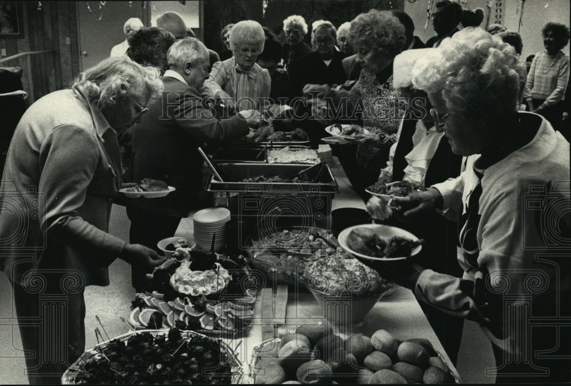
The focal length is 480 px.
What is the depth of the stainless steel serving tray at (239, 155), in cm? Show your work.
Opposite edges: (213, 154), (265, 154)
Actual span: about 27.7 cm
Span in the image = 265 - 213 = 52 px
Distance from the camera = focal length * actual span / span in the image = 480 * 27.7 / 52 = 255.7 cm
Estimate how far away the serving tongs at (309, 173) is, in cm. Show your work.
Opposite edges: (293, 180), (325, 166)
Actual span: about 14.9 cm
Span in the image = sqrt((325 - 293)^2 + (180 - 166)^2) = 35 px
Distance from the camera = focal length * actual span / span in the image = 480 * 14.9 / 35 = 204.3 cm
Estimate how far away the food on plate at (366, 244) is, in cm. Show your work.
Opposite edges: (348, 235), (385, 248)
Actual span: about 9.9 cm
Span in the image = sqrt((385 - 348)^2 + (248 - 235)^2) = 39 px
Distance from the camera = focal length * actual span / span in the image = 480 * 9.9 / 39 = 121.8 cm
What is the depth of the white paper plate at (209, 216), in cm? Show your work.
Opposite edges: (192, 217), (230, 214)
Actual span: about 14.6 cm
Span in the image = sqrt((230 - 192)^2 + (217 - 214)^2) = 38 px
Distance from the camera = focal length * actual span / span in the image = 480 * 14.6 / 38 = 184.4 cm
